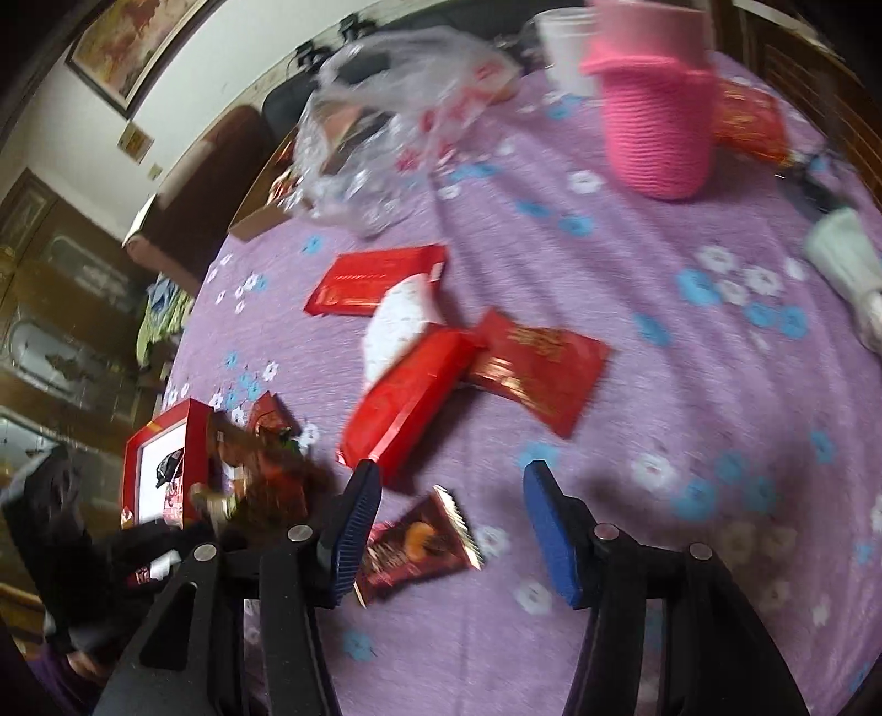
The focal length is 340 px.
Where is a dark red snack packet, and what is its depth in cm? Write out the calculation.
Position in the image: (546, 369)
Endpoints: (476, 339), (589, 393)
Apparent span = sqrt((589 - 476)^2 + (393 - 339)^2) = 125 px
True span: about 6.4 cm
Depth = focal length * true span / apparent span = 340 * 6.4 / 125 = 17.4 cm
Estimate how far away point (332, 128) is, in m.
0.293
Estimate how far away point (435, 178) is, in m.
0.264
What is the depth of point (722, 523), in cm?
11.0
